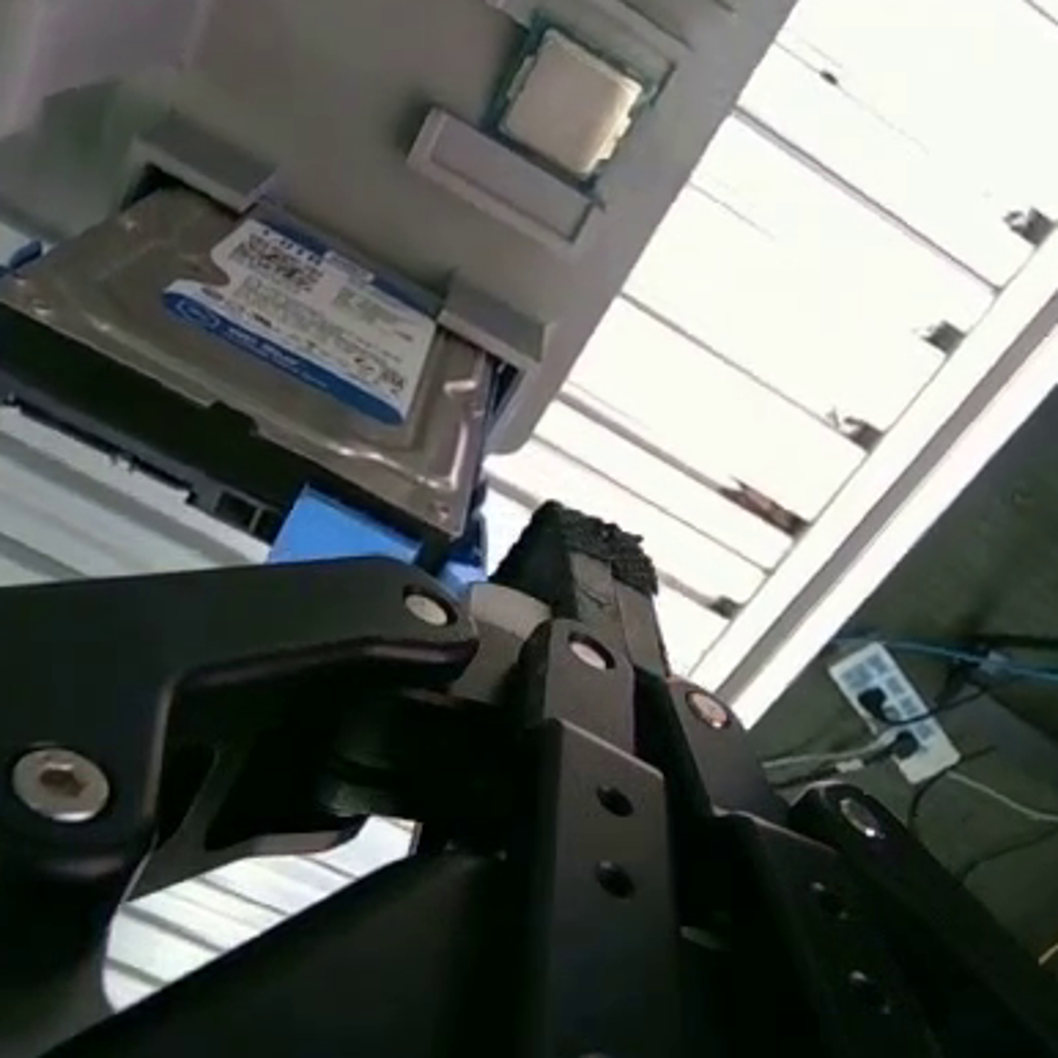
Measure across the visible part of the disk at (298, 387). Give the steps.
Actual size ≈ 9.9 cm
Opposite edges: (41, 257), (471, 475)
Apparent size = √((471 − 41)² + (475 − 257)²) = 482 px
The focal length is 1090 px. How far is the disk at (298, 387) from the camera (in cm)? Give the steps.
Depth = focal length × actual size / apparent size = 1090 × 9.9 / 482 = 22.4 cm
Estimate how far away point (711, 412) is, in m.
0.37
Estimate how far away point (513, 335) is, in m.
0.32
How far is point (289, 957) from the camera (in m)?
0.07
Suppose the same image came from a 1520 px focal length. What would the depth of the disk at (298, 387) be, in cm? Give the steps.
Depth = focal length × actual size / apparent size = 1520 × 9.9 / 482 = 31.2 cm
